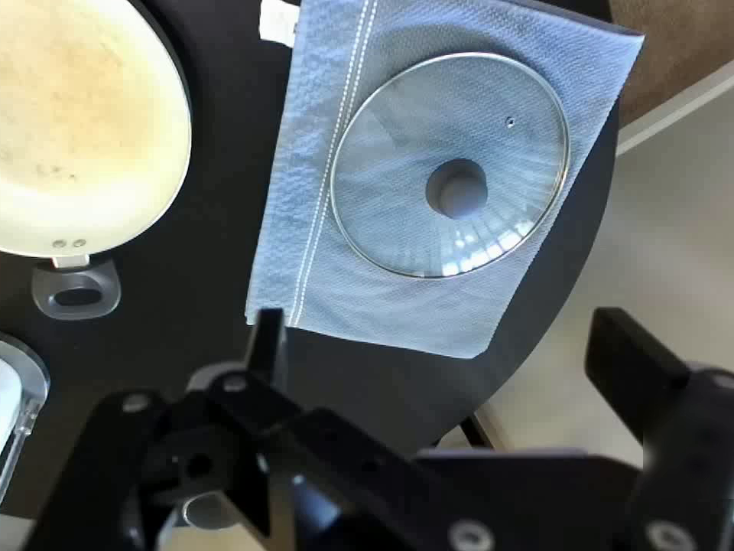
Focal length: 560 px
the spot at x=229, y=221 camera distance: 604 millimetres
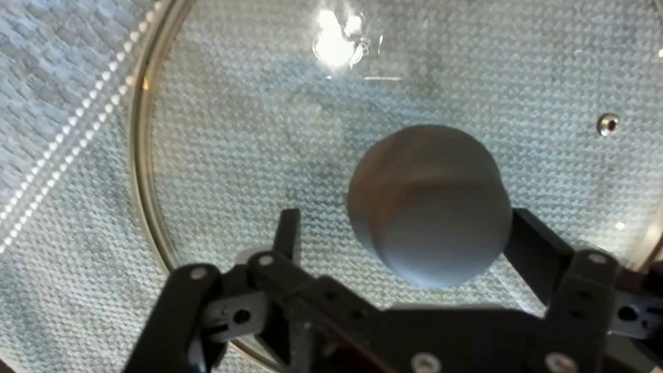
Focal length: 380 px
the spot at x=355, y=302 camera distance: 90 millimetres
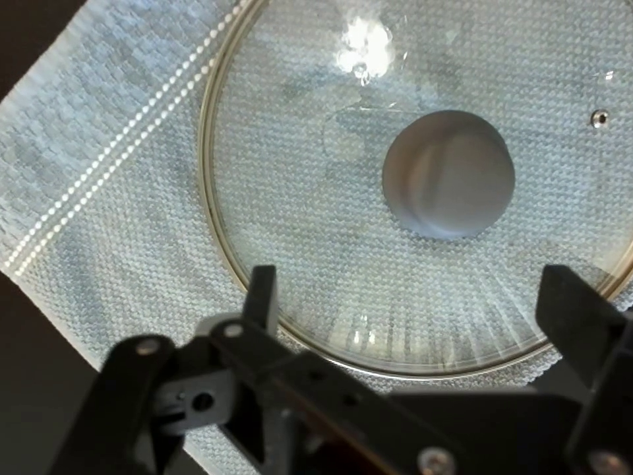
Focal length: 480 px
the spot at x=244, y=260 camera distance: 292 millimetres
